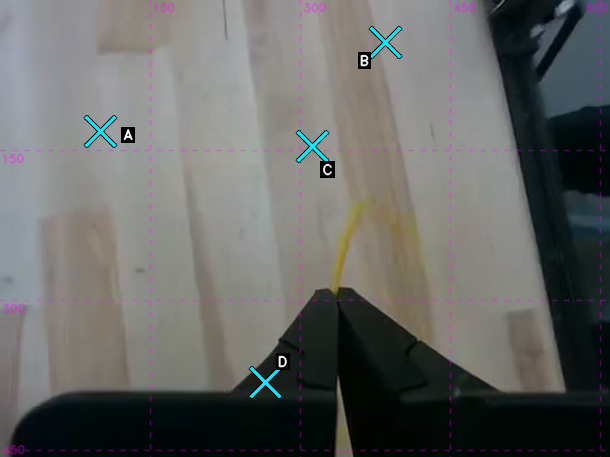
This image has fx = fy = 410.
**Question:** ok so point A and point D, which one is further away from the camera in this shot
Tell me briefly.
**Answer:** Probably point A.

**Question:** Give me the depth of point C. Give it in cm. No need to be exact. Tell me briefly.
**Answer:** It's roughly 24 cm from the lens.

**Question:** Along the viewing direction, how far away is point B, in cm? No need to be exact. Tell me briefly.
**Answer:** 24 cm, roughly.

